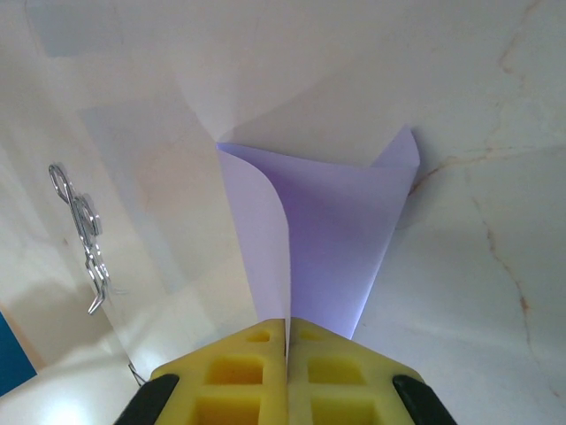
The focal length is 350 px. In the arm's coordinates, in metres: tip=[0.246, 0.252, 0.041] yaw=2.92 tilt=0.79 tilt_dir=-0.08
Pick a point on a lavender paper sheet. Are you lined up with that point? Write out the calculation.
Lavender paper sheet: pixel (315, 221)
Where the gripper would land, going straight down: (345, 287)
Offset right in the image ≈ -0.012 m
Offset up in the image ≈ 0.019 m
Image right, in the arm's axes = (cos(yaw), sin(yaw)) = (cos(2.92), sin(2.92)) = (-0.976, 0.220)
Image up, in the arm's axes = (-sin(yaw), cos(yaw)) = (-0.220, -0.976)
Move = offset right × image right + offset up × image up = -0.012 × (-0.976, 0.220) + 0.019 × (-0.220, -0.976) = (0.008, -0.021) m
Target = tip + move = (0.246, 0.252) + (0.008, -0.021) = (0.254, 0.231) m
Length of the move = √(0.008² + (-0.021)²) = 0.022 m
Lined up (within 0.02 m)? 0.022 ≥ 0.02, so no
